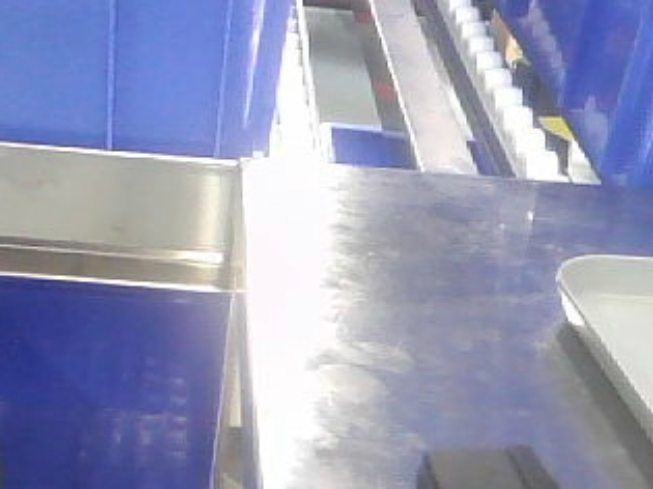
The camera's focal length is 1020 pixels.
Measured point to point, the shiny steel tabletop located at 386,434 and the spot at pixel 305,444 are 3.2 cm apart.
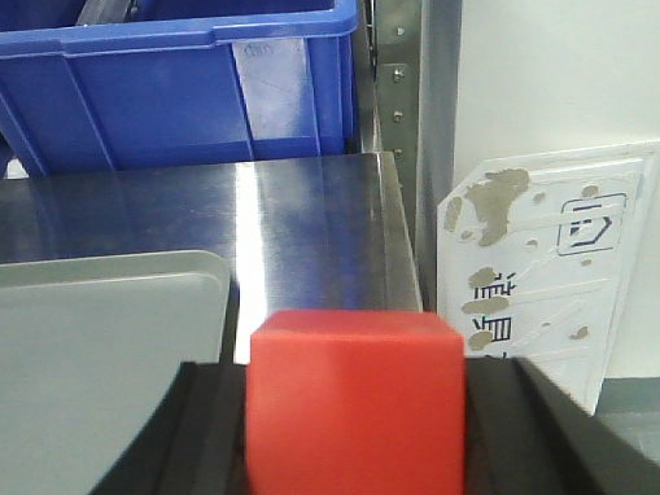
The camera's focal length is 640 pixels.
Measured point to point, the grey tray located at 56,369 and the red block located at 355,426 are 39.5 cm apart.
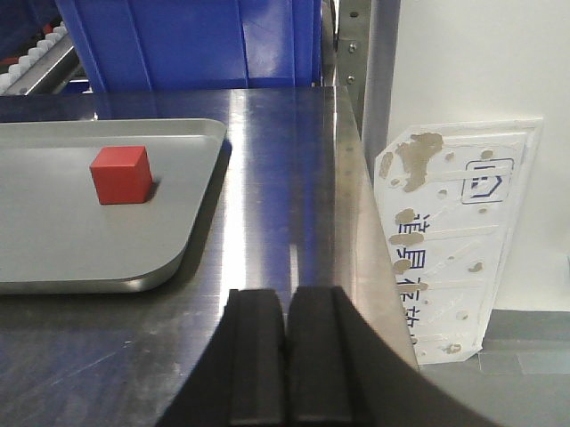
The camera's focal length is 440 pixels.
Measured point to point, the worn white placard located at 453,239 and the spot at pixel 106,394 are 88.7 cm apart.
